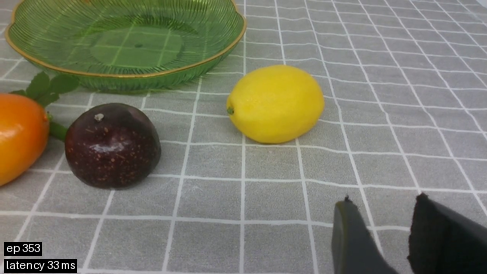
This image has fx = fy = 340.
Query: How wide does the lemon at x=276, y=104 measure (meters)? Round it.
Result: 0.08 m.
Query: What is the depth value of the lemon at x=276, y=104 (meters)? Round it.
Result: 0.27 m.
